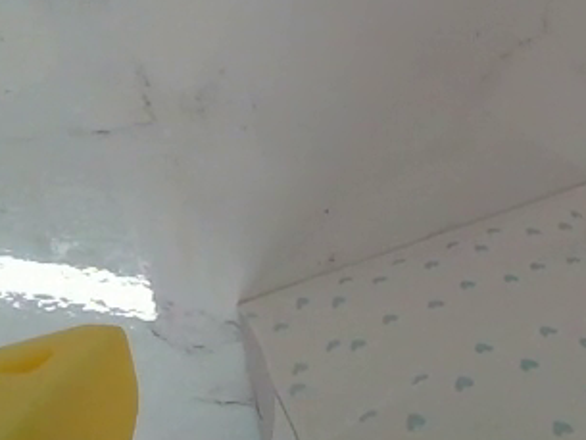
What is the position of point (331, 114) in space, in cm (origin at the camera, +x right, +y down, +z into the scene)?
(0.9, -2.5, 17.5)

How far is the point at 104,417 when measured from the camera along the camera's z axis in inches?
3.63

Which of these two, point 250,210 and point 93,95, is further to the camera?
point 250,210

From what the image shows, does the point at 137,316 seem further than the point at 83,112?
Yes

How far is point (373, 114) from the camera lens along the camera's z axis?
0.588 ft

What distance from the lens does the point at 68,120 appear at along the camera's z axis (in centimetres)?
15.7

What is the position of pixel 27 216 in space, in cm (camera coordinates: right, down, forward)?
(-5.5, -0.1, 16.4)

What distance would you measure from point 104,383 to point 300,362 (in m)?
0.080

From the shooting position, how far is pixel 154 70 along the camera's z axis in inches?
6.19

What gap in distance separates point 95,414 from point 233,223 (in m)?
0.094

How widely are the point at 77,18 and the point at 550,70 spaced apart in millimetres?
118

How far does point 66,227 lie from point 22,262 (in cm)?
1.2

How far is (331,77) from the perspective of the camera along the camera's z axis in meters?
0.171

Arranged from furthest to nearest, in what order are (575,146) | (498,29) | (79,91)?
(575,146), (498,29), (79,91)

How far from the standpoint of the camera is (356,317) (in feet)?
0.582

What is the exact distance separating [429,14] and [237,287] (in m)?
0.081

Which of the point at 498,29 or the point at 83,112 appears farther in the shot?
the point at 498,29

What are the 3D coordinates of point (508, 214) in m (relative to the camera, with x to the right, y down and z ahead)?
(0.061, -0.002, 0.207)

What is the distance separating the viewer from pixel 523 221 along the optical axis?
0.663 feet

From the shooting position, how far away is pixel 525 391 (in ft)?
0.461

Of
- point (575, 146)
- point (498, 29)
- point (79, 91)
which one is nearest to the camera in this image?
point (79, 91)

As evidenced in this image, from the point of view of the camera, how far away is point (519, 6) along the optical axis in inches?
7.01

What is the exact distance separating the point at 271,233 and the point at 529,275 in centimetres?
6.3
